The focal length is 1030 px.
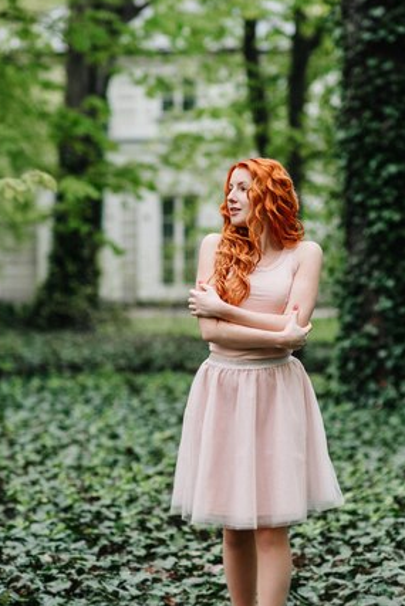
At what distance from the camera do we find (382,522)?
21.8 ft

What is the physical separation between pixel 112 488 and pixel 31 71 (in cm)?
1028

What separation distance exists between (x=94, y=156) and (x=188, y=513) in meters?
12.0

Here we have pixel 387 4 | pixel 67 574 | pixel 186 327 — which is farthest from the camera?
pixel 186 327

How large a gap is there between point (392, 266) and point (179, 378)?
484 centimetres

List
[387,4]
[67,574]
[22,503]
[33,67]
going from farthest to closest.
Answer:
1. [33,67]
2. [387,4]
3. [22,503]
4. [67,574]

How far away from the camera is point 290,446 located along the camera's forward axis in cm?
431

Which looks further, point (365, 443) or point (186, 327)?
point (186, 327)

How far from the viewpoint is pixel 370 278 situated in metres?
11.3

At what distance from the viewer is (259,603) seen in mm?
4487

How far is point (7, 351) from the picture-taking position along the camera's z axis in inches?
720

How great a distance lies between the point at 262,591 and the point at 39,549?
2.10 m

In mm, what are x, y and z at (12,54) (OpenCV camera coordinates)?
(-3184, -4158, 17198)

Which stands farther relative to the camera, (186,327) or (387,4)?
(186,327)

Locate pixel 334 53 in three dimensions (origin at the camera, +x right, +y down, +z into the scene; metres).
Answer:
(1.55, -2.94, 12.17)

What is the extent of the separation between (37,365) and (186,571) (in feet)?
35.6

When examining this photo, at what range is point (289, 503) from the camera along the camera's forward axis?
4296 mm

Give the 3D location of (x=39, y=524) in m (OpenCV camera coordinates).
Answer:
(-1.07, 1.45, 6.74)

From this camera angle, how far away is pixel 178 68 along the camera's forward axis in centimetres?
2608

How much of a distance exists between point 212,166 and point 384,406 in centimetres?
1267

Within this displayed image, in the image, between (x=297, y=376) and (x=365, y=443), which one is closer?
(x=297, y=376)

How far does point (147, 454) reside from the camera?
9056 mm

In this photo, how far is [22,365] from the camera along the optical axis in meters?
16.3
